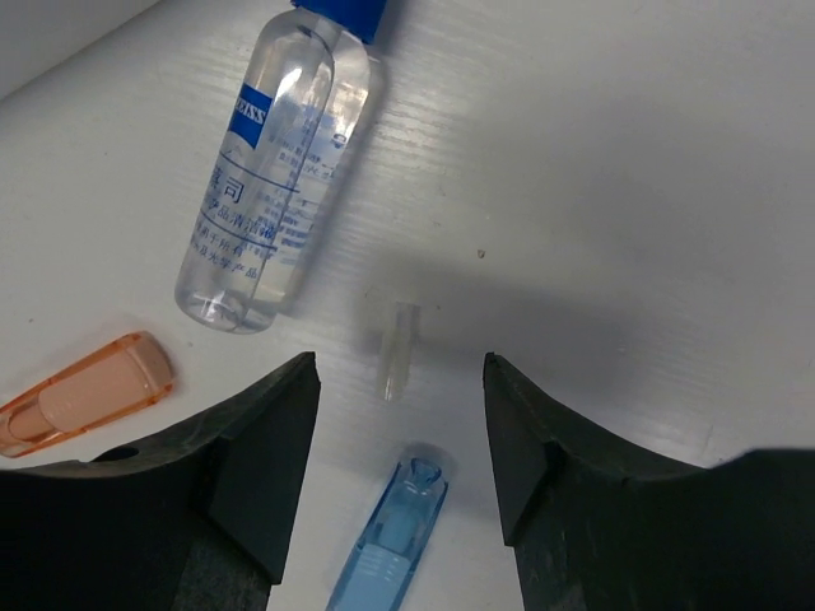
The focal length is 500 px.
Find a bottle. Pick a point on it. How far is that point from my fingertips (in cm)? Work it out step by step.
Where the fingertips would meet: at (398, 366), depth ~ 14.9 cm
Bottle: at (125, 376), depth ~ 17.6 cm
Forward = object depth - fingertip depth = 17.6 - 14.9 = 2.7 cm
Right of the fingertips ~ -9.8 cm
Down from the fingertips ~ 0.7 cm
Distance = sqrt(forward**2 + right**2 + down**2) = sqrt(2.7**2 + (-9.8)**2 + 0.7**2) = 10.2 cm
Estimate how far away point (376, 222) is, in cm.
16.1
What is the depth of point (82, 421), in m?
0.185
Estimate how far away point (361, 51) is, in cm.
13.3
